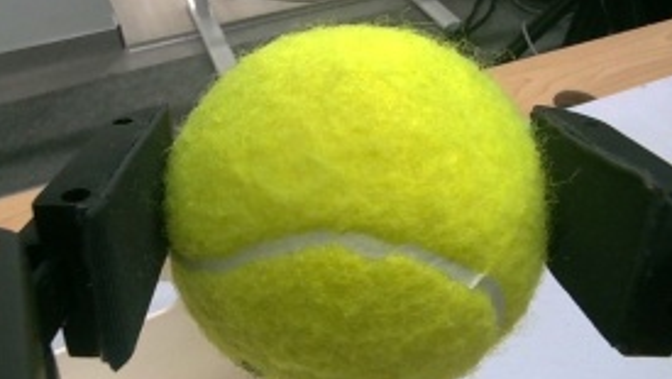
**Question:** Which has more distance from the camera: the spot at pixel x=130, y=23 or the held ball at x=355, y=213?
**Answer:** the spot at pixel x=130, y=23

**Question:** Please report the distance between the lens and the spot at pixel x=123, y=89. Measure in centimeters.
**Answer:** 155.9cm

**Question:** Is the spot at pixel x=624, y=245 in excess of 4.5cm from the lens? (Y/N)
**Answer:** Y

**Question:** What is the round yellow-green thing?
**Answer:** A tennis ball

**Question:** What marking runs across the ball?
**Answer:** A curved, pale seam line

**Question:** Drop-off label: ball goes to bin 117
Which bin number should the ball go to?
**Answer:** The ball should go to bin 117.

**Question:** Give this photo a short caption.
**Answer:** Tennis ball between black gripper jaws

